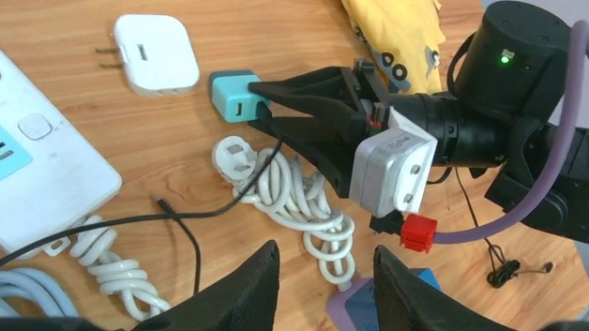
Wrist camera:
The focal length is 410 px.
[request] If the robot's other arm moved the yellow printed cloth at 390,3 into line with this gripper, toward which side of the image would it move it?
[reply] Left.
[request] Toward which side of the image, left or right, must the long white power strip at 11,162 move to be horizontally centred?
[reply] Right.
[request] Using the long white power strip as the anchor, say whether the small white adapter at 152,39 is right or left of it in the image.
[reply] Right.
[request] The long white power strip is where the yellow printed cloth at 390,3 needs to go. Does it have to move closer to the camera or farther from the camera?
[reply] Closer.
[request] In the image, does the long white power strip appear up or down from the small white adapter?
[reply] Down.
